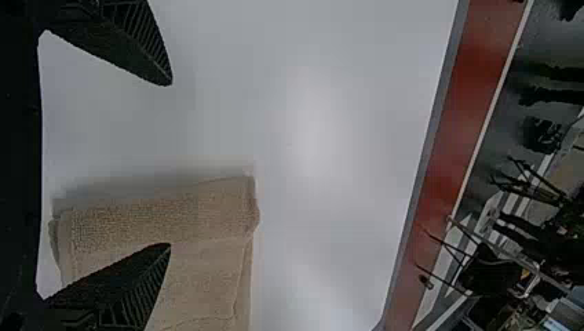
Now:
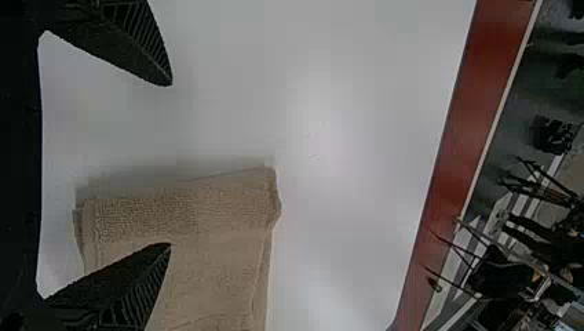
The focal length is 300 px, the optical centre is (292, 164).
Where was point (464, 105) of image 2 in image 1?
[456, 105]
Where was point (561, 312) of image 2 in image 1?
[550, 308]
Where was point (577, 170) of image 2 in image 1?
[566, 169]
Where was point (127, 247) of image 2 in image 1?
[105, 257]
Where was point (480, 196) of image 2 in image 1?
[471, 195]
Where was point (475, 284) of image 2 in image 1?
[466, 282]
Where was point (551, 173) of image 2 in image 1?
[541, 172]
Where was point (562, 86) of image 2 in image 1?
[552, 86]
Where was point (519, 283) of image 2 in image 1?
[509, 280]
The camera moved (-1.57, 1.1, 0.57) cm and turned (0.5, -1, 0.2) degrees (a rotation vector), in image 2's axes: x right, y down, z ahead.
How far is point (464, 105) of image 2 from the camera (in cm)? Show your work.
In image 1: (456, 105)
Lens distortion: small
With the camera's turn undone = (456, 105) rotated by (-0.5, 1, -0.2) degrees = (462, 107)
Disparity in x = 462 − 464 = -2 px, too small to triangulate
Estimated depth ≈ 220.5 cm
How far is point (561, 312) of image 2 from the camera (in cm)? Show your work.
In image 1: (550, 308)
Lens distortion: small
With the camera's turn undone = (550, 308) rotated by (-0.5, 1, -0.2) degrees = (561, 313)
Disparity in y = 313 − 312 = 1 px, too small to triangulate
Estimated depth ≈ 641.1 cm
